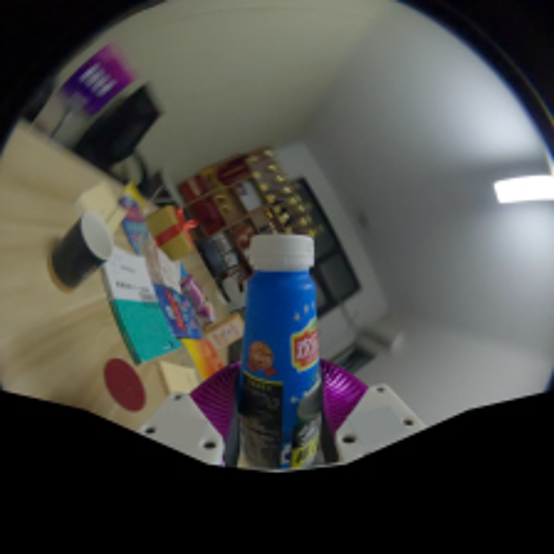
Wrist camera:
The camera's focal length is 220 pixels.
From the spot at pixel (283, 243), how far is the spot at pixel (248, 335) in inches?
1.8 inches
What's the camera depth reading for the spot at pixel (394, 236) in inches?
109.0 inches
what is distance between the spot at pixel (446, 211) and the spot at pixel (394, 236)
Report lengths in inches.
43.2 inches
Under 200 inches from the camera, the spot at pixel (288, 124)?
yes
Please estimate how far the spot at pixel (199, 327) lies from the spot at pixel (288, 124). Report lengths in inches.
124.1 inches
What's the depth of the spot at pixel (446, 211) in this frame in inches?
66.2 inches
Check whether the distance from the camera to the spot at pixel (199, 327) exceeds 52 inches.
no
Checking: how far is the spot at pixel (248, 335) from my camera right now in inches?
4.0 inches
